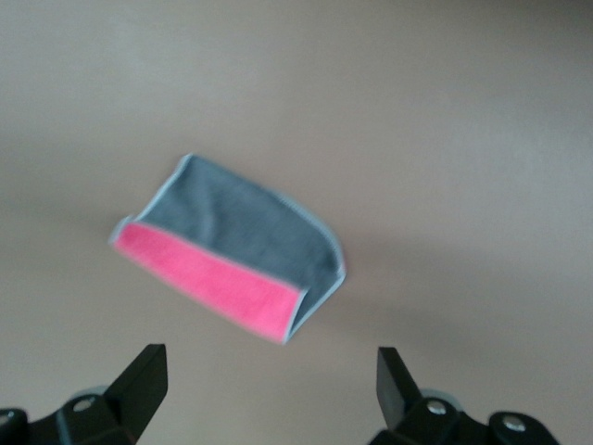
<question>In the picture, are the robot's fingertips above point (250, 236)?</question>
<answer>no</answer>
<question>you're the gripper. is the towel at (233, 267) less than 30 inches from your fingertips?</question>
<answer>yes</answer>
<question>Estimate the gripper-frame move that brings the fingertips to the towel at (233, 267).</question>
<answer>left by 2.6 inches, down by 1.1 inches and forward by 11.1 inches</answer>
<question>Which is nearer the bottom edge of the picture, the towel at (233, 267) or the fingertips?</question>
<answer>the fingertips</answer>
